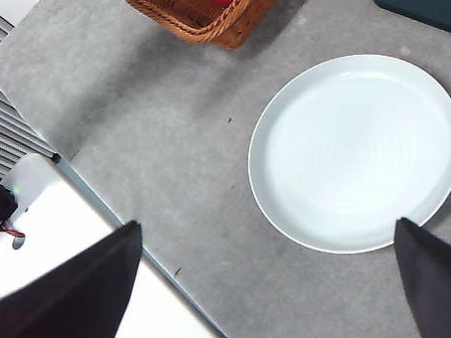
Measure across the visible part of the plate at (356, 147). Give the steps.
Physical size ≈ 18.5 cm
Edge pixels: (261, 210), (448, 96)
Size in the image = √((448 - 261)² + (210 - 96)²) = 219 px
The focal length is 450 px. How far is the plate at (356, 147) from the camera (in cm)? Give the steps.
Depth = focal length · physical size / size in the image = 450 · 18.5 / 219 = 38.0 cm
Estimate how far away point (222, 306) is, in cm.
38.6
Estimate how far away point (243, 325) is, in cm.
37.1
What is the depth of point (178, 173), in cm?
47.3
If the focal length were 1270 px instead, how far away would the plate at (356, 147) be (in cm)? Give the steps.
Depth = focal length · physical size / size in the image = 1270 · 18.5 / 219 = 107.3 cm
